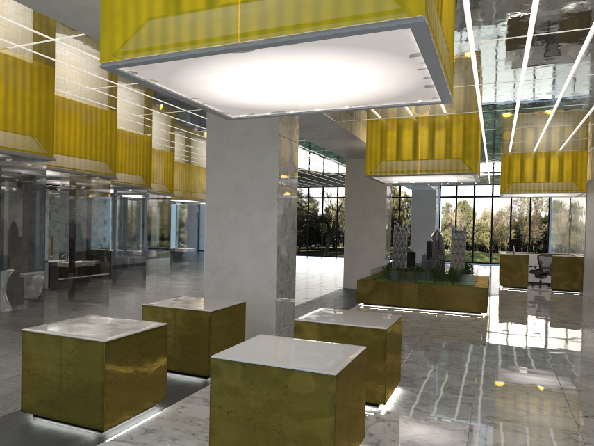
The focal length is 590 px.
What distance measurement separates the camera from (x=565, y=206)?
37.3 metres

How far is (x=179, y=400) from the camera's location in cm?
830

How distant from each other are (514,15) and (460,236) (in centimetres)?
1213

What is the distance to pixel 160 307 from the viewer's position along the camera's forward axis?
9640 millimetres

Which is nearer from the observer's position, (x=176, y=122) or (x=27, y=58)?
(x=27, y=58)

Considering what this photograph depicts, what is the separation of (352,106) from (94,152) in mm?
10073

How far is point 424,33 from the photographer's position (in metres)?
5.34

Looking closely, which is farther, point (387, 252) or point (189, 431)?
point (387, 252)

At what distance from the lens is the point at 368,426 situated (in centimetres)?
794

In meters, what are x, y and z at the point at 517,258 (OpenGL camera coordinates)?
(9.16, -1.56, -28.84)

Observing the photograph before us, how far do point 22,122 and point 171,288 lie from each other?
1242 centimetres

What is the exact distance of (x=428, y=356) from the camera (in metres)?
12.7

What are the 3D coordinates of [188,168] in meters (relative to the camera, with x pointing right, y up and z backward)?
(-5.88, 3.06, -32.49)

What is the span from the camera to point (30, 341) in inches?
269

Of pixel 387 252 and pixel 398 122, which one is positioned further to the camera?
pixel 387 252

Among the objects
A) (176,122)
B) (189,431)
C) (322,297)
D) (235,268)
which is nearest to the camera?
(189,431)

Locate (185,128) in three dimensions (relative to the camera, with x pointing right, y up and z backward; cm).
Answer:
(-383, 334, -2067)

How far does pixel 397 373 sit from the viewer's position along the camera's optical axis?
971 cm

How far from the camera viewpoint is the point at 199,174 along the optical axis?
1330 inches

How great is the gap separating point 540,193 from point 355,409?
2436 centimetres

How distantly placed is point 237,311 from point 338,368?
15.4 ft

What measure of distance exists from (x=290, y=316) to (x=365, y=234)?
12868mm

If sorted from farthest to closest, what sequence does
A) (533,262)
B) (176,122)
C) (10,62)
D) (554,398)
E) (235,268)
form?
1. (533,262)
2. (176,122)
3. (235,268)
4. (10,62)
5. (554,398)
